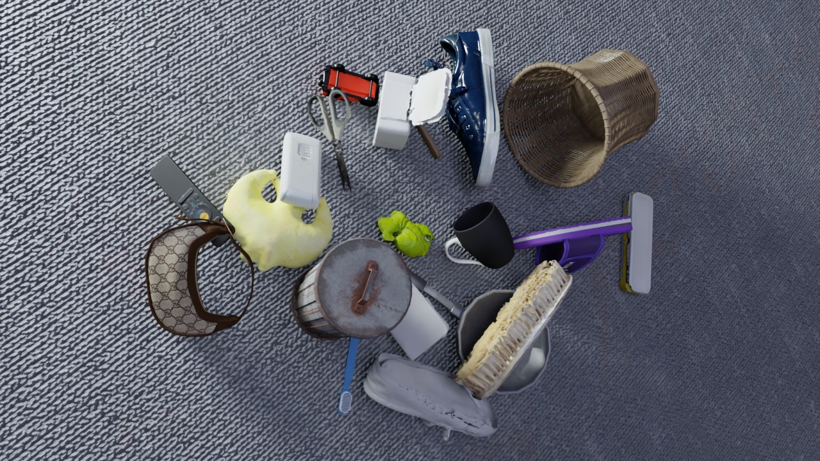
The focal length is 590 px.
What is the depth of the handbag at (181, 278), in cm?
81.7
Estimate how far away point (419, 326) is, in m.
0.93
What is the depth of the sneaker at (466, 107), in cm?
104.4
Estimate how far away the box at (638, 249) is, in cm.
120.1
